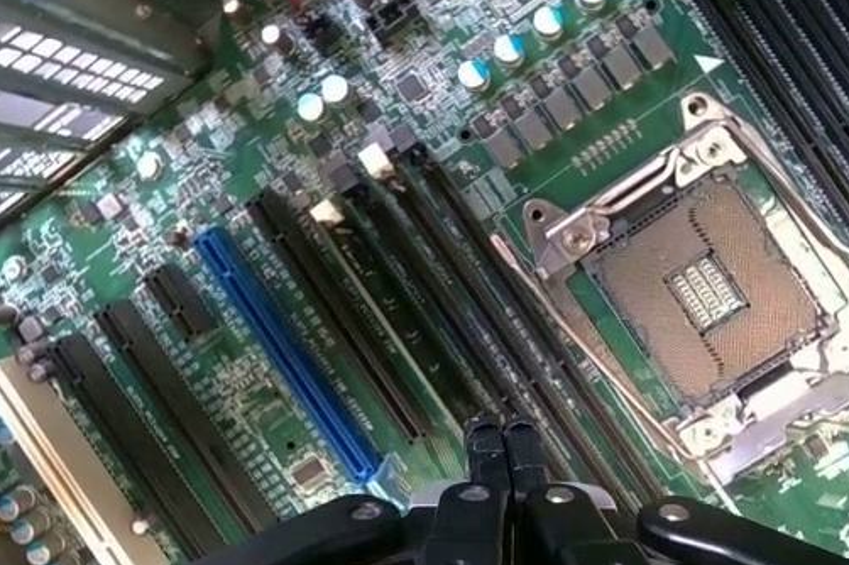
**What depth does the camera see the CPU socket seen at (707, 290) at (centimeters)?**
It's 19.8 cm away.

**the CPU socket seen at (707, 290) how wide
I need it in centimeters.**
7.7 cm wide.

